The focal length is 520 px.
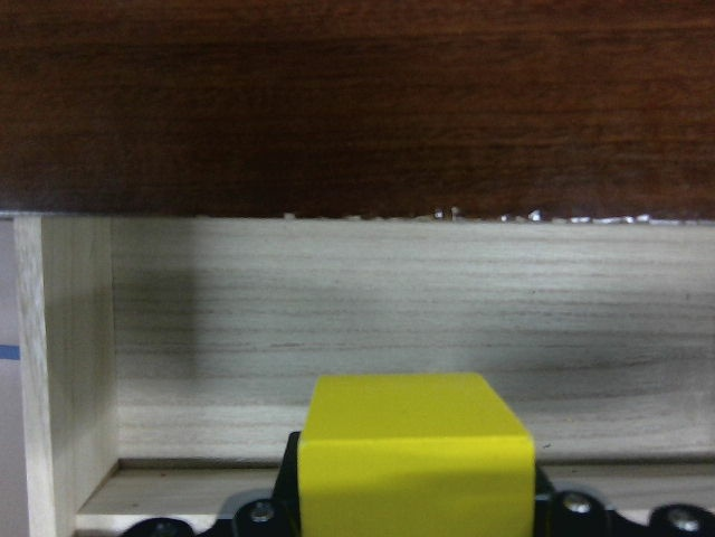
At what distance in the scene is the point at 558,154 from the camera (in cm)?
14.3

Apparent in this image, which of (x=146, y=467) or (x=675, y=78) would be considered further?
(x=146, y=467)

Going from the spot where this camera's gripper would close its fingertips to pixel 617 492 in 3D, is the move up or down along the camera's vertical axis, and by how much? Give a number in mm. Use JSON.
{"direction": "down", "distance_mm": 35}

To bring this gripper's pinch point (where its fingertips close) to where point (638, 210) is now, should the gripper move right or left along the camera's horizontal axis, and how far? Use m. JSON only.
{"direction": "right", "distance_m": 0.065}

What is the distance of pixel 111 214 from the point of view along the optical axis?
143 millimetres

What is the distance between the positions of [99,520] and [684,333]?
258 millimetres

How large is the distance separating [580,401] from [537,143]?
0.141m

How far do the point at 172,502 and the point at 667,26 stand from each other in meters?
0.235

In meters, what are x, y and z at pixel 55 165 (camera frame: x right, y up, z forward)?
(-0.084, 0.029, 0.142)

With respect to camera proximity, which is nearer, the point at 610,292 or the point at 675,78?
the point at 675,78

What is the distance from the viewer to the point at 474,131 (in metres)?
0.143

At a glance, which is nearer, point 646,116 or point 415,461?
point 415,461

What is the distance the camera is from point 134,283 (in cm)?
23.1

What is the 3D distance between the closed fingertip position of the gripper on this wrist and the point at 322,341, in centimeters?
8.3

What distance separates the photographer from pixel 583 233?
0.231 m

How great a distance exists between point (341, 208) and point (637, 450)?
190 mm

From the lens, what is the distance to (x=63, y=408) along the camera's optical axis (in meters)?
0.189

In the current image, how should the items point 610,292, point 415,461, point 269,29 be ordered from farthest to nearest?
point 610,292, point 269,29, point 415,461

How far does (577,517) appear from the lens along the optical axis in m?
0.105

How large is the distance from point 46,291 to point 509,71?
0.168 metres

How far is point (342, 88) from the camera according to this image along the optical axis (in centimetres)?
14.2

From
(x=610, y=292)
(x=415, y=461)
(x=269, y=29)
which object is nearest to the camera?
(x=415, y=461)

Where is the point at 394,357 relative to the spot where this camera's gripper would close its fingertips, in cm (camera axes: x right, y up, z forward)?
(0.3, 1.8, 7.3)

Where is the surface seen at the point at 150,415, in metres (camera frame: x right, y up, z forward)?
(-0.095, -0.065, 0.234)

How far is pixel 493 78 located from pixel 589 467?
18.3 centimetres

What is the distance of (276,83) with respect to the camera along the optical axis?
142 mm

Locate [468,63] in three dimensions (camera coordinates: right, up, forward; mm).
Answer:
(30, 57, 142)
